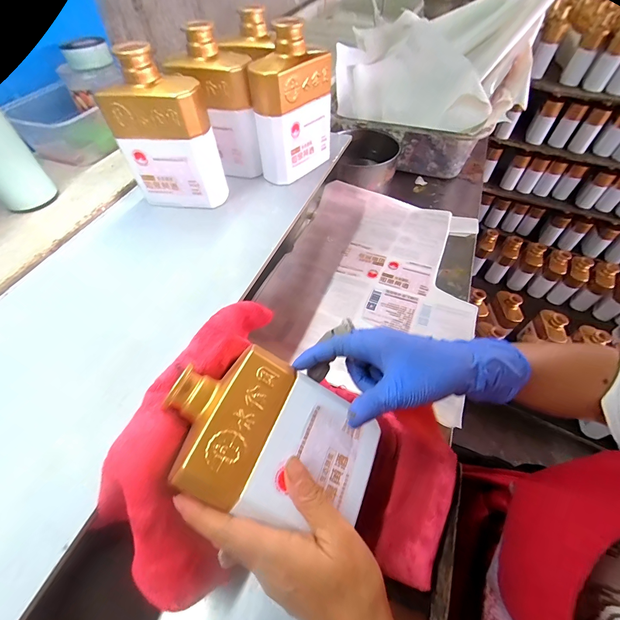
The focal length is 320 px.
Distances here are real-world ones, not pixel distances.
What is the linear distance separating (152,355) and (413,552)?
0.478 metres

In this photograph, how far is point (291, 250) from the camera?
53.9 cm

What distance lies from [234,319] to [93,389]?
35.2 cm

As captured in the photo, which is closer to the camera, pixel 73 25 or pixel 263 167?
pixel 263 167

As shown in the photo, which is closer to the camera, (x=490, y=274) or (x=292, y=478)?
(x=292, y=478)

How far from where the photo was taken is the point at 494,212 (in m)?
1.317

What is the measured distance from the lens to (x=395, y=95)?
781mm

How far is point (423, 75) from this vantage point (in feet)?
2.169

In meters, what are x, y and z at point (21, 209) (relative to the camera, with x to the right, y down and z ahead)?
(-0.375, -0.130, 0.417)

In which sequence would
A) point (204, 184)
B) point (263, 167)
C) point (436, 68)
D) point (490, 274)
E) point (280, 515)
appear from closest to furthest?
1. point (280, 515)
2. point (204, 184)
3. point (263, 167)
4. point (436, 68)
5. point (490, 274)

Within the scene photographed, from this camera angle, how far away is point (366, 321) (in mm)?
454

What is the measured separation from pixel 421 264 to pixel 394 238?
0.234ft

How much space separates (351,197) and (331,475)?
1.601 ft

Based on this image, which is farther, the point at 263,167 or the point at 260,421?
the point at 263,167

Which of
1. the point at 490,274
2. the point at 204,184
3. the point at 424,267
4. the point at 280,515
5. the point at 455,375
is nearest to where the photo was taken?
the point at 280,515

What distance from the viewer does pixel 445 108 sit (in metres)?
0.654

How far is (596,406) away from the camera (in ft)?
0.995

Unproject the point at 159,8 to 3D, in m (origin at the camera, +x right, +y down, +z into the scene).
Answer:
(-0.315, -0.630, 0.670)

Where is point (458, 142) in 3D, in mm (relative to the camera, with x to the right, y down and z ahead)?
(264, -297, 569)

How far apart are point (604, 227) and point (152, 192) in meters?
1.517

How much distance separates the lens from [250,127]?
0.410 metres

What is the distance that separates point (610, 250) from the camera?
1232mm

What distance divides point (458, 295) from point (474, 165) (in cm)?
36.8
